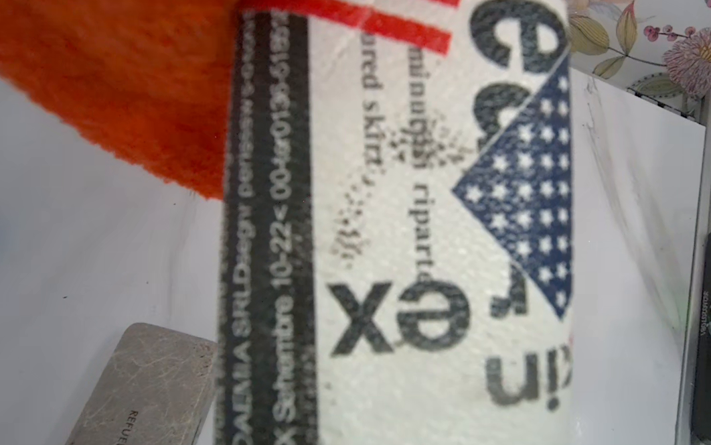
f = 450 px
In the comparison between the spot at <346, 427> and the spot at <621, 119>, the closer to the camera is the spot at <346, 427>.
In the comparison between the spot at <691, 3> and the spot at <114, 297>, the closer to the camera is the spot at <114, 297>.
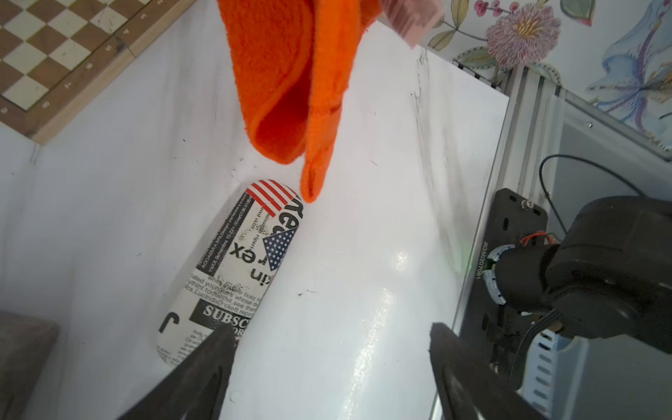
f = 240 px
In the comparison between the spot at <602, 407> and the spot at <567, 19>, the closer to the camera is the spot at <602, 407>.
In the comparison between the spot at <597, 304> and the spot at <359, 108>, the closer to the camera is the spot at <597, 304>.
